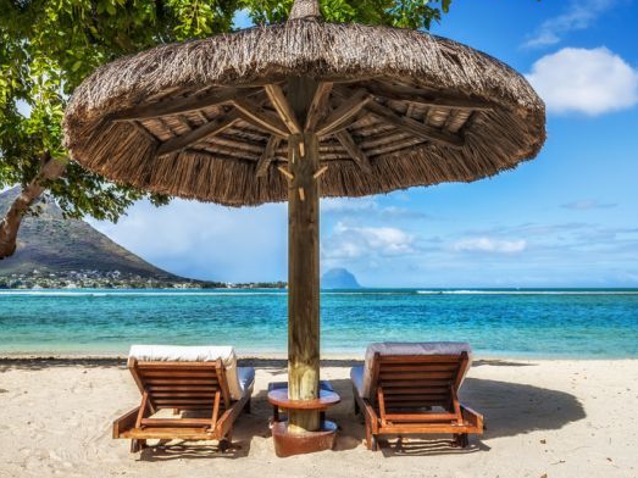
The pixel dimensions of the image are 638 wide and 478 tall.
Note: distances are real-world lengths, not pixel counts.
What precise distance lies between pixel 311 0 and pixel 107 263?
3145 inches

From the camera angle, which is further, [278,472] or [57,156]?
[57,156]

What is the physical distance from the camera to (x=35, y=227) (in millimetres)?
76858

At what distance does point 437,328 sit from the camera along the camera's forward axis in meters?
24.6

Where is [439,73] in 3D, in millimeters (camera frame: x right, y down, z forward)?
(713, -979, 3496)

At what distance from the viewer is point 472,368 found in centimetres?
866

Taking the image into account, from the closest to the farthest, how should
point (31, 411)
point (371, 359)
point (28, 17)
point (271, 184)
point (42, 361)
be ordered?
point (371, 359) → point (31, 411) → point (271, 184) → point (28, 17) → point (42, 361)

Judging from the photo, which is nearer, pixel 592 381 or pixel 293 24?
pixel 293 24

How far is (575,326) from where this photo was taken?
24.7 metres

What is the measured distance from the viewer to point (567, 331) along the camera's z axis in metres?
22.3

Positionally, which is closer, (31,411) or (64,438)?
(64,438)

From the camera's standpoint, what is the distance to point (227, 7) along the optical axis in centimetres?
857

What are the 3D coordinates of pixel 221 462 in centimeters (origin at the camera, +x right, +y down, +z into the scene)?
(-65, 148, 395)

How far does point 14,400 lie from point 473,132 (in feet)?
17.0

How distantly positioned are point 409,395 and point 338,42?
2491 mm

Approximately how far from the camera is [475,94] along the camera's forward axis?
3.67 m

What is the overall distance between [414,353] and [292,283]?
0.98 m

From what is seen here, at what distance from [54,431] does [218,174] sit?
9.36 feet

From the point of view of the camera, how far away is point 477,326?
25260mm

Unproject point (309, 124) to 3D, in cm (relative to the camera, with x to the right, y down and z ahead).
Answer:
(-7, -81, 419)

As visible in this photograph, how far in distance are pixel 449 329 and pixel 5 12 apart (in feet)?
65.0

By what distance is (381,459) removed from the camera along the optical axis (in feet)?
12.9

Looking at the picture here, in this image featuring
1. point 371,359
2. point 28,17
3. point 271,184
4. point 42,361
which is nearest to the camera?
point 371,359
